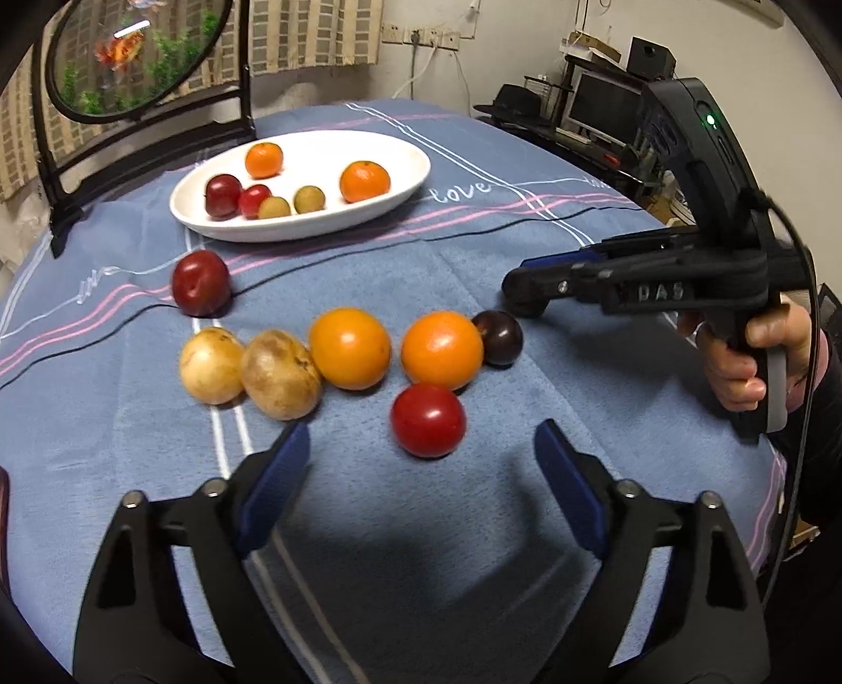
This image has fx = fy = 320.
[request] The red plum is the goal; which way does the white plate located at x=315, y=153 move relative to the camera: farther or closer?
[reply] closer
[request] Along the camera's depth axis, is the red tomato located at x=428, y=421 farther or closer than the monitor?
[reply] closer
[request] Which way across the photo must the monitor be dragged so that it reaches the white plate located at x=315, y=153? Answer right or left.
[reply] left
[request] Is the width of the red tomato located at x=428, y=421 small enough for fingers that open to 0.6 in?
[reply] no
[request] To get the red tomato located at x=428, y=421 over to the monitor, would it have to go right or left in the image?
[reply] right
